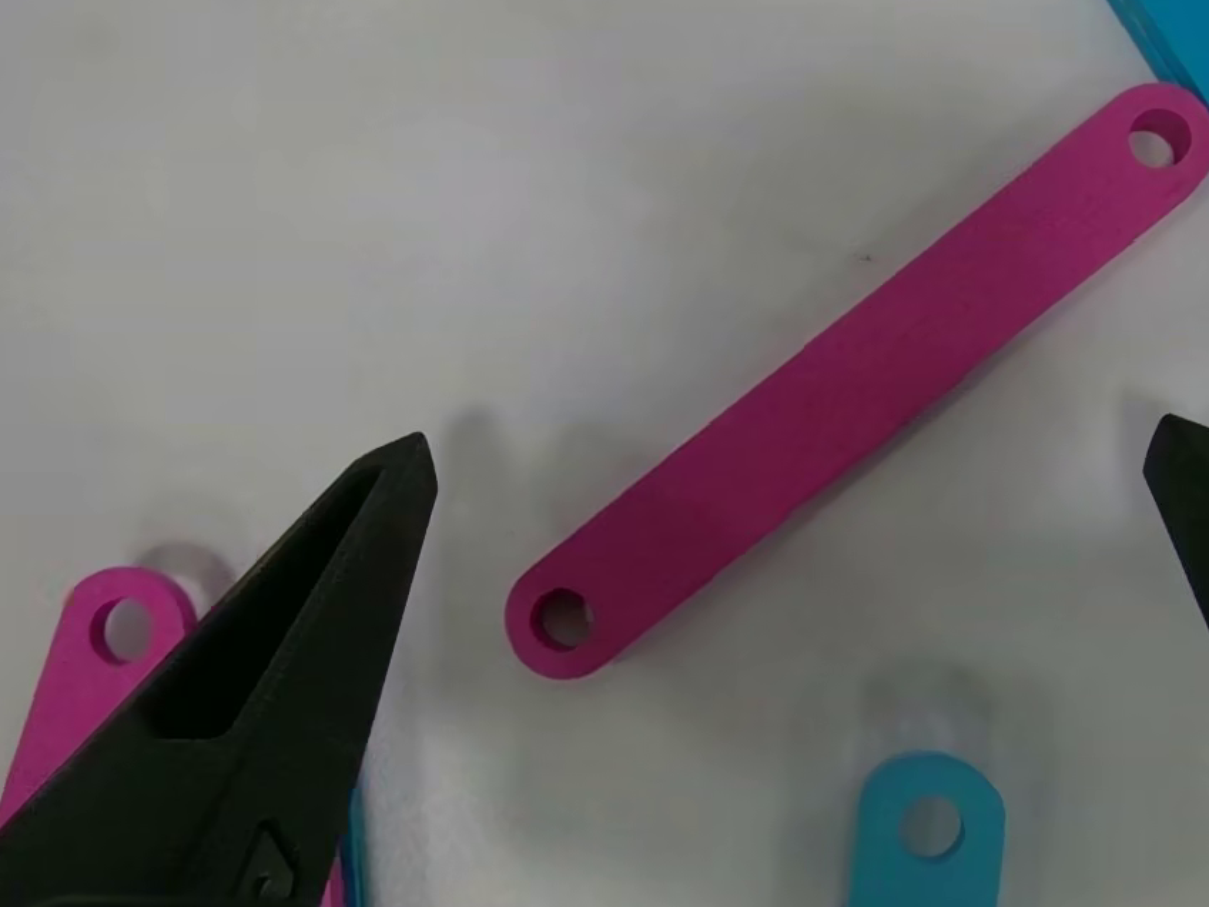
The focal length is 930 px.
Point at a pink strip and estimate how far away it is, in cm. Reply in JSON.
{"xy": [900, 350], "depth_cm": 13.5}
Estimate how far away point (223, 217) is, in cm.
15.0
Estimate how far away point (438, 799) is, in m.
0.141
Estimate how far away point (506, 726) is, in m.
0.141
